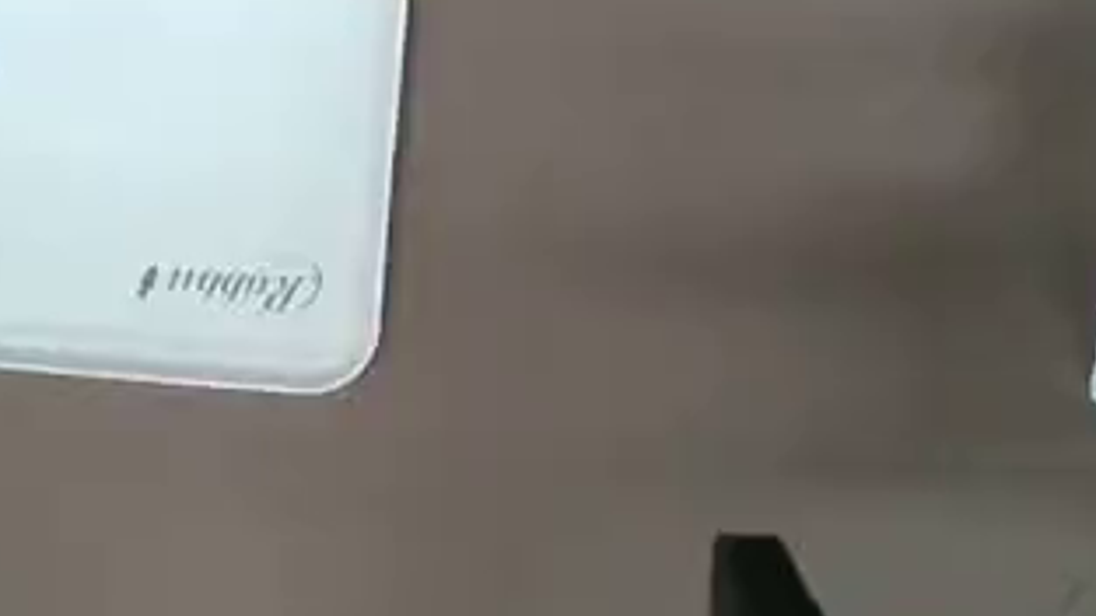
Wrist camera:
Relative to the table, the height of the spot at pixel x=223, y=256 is 0.0 inches.
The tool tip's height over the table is 19.1 inches.
